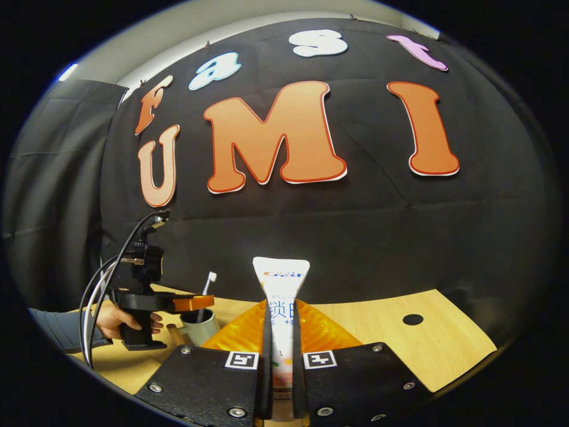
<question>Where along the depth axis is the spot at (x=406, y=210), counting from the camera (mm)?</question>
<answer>356 mm</answer>
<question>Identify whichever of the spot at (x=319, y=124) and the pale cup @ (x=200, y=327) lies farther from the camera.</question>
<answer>The spot at (x=319, y=124)</answer>
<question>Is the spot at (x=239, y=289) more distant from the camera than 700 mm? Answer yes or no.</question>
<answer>No</answer>
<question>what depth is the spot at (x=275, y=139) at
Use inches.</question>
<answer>16.0 in</answer>
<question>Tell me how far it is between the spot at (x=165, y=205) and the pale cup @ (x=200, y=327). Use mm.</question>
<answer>460 mm</answer>
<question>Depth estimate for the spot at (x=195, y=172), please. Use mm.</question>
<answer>491 mm</answer>
